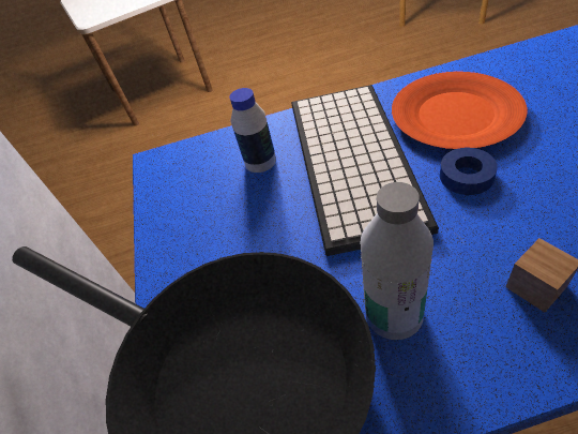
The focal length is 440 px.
Which sits in front relative to the camera, the block at <542, 274> or the plate at <459, 109>?
That's the block.
Need depth of the spot at <178, 332> from the camera.
Somewhere near 458 mm.
What's the spatial distance between the bottle at <252, 131> and the block at <542, 274>?
Roughly 364 mm.
I'd like the distance from the camera to the spot at <508, 61>.
That's 688 mm.
I want to know how far the spot at <329, 354> is from the camera.
It's roughly 418 mm from the lens.
Could you estimate how much farther the spot at <453, 40> is from the camera than the bottle at <252, 131>?
It's 1505 mm farther away.
The spot at <365, 81> and the spot at <439, 408>: which of them is farther from the lens?
The more distant is the spot at <365, 81>.
Does the spot at <276, 383> sit beyond the 200 mm mark from the camera? Yes or no?
Yes.
